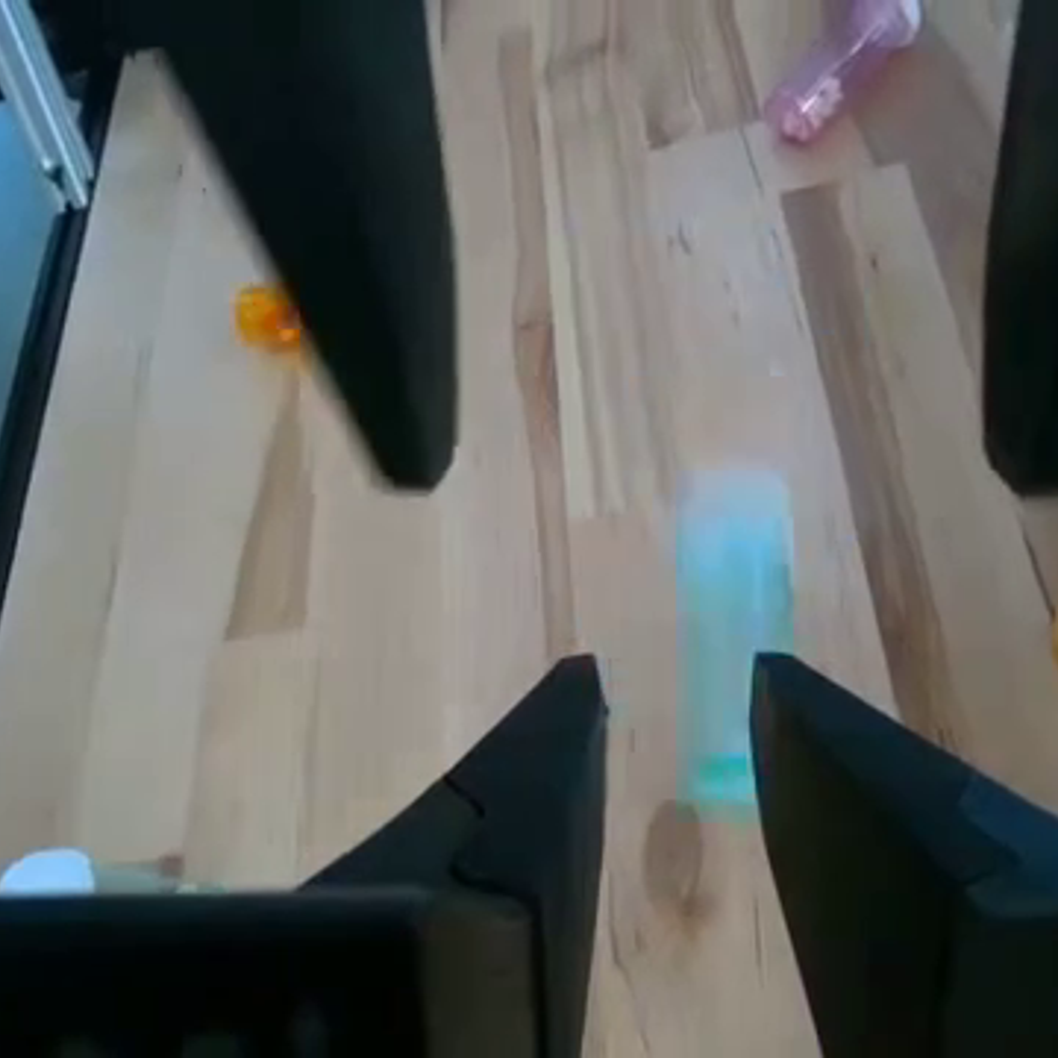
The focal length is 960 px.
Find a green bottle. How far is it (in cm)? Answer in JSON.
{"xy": [736, 601], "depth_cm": 27.8}
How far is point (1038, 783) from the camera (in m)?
0.236
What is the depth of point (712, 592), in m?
0.281
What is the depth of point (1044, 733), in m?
0.240
